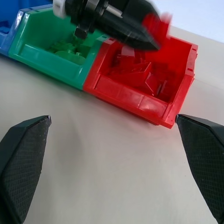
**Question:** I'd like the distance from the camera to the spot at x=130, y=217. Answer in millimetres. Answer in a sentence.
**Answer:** The distance from the camera to the spot at x=130, y=217 is 159 millimetres.

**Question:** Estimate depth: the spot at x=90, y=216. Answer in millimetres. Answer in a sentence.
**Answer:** Relative to the camera, the spot at x=90, y=216 sits at a depth of 154 millimetres.

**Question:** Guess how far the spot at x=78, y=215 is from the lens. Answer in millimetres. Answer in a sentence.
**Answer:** From the viewpoint of this photo, the spot at x=78, y=215 is 152 millimetres away.

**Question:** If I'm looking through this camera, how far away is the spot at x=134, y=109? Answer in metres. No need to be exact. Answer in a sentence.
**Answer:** The spot at x=134, y=109 appears at a camera distance of 0.24 metres.

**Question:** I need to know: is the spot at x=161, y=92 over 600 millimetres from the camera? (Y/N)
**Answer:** N

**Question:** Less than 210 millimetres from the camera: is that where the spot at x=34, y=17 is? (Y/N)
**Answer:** N

